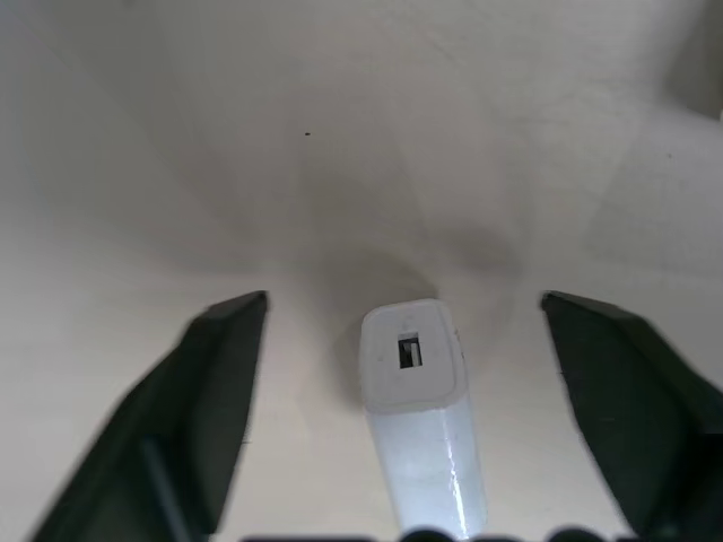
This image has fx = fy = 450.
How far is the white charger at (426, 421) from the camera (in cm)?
9.0
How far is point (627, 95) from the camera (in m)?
0.089
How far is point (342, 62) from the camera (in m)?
0.087
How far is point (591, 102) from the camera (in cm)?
9.0
